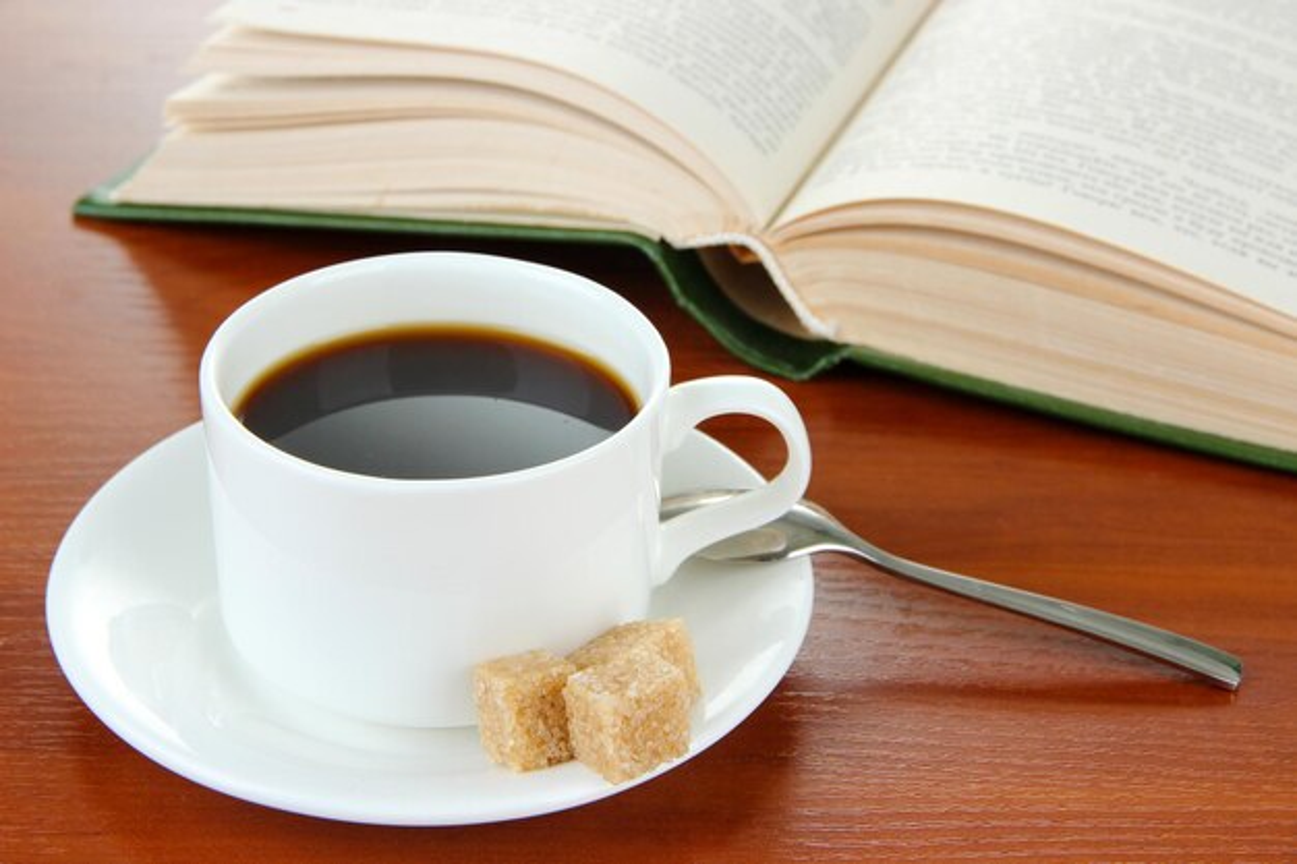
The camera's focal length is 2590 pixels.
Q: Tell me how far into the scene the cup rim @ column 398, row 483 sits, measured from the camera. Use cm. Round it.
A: I'd say 43 cm.
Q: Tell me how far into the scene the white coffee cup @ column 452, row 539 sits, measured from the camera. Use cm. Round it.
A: I'd say 44 cm.
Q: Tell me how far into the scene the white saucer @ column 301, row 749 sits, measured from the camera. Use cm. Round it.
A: I'd say 45 cm.
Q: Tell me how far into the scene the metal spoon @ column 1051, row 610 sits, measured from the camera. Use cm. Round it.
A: I'd say 51 cm.
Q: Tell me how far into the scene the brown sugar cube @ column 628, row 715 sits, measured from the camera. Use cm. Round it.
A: I'd say 43 cm.
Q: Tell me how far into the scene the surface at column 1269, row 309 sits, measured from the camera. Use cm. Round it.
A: I'd say 58 cm.
